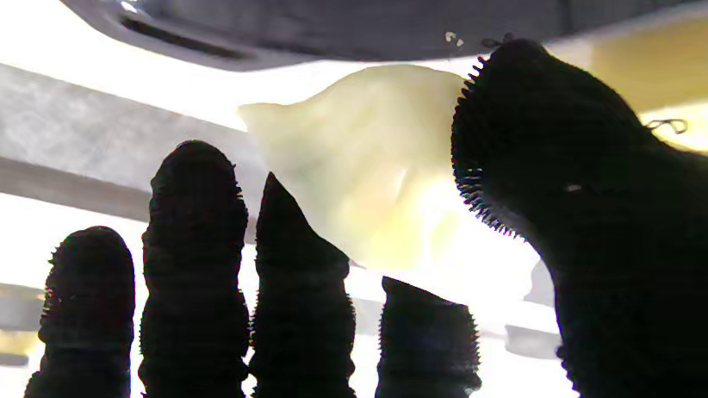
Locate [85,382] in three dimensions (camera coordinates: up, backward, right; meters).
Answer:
(-0.037, -0.089, -0.054)

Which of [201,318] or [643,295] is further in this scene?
[201,318]

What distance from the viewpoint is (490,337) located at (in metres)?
0.525

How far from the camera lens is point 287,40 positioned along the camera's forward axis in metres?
0.177

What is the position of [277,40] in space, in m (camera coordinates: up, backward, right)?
(0.059, -0.177, -0.029)

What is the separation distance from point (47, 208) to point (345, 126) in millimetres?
271

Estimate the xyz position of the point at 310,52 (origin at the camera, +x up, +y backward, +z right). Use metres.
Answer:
(0.055, -0.180, -0.017)

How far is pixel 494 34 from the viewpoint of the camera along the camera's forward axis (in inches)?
6.27

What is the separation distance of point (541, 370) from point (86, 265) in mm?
582

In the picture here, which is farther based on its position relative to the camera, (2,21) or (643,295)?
(2,21)

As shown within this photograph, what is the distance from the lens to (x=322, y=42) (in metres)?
0.177

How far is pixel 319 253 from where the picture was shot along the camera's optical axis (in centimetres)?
10.8

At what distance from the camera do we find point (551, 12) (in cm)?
15.1

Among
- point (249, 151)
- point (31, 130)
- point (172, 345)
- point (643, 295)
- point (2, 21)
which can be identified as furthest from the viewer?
point (249, 151)

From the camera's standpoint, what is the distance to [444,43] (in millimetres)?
167

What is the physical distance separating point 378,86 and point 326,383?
0.213 ft

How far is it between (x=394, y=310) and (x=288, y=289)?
2.7 centimetres

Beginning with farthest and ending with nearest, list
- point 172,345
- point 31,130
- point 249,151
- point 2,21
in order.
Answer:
point 249,151 → point 31,130 → point 2,21 → point 172,345

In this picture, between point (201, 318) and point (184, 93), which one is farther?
point (184, 93)

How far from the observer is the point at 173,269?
100 millimetres

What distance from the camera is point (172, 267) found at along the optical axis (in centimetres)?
10.0

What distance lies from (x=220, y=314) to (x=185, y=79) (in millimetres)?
229

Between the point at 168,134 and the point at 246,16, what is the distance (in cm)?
20.7
